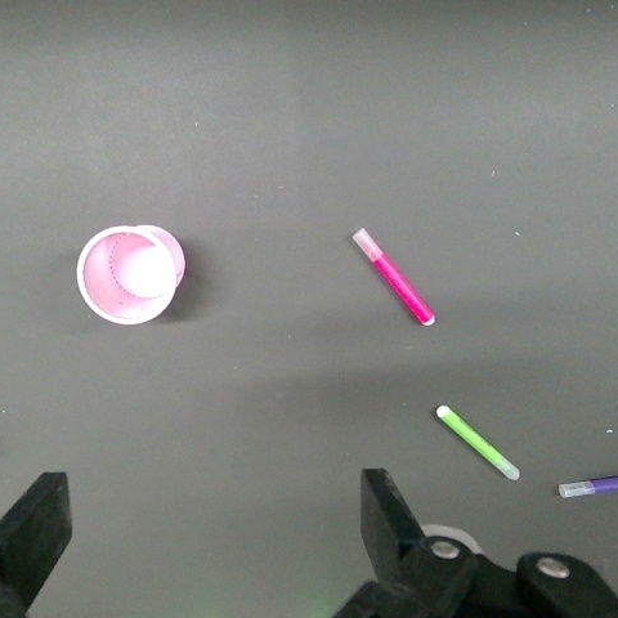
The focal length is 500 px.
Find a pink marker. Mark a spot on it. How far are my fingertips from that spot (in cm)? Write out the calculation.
Where the fingertips would meet: pixel (217, 503), depth ≈ 16.4 cm
Pink marker: pixel (383, 263), depth ≈ 54.1 cm
Ahead = object depth − fingertip depth = 54.1 − 16.4 = 37.7 cm
Right of the fingertips ≈ 15.6 cm
Down from the fingertips ≈ -11.8 cm
Total distance = √(ahead² + right² + down²) = √(37.7² + 15.6² + (-11.8)²) = 42.5 cm
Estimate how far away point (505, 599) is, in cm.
9.7
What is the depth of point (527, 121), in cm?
51.5
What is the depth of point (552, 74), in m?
0.505
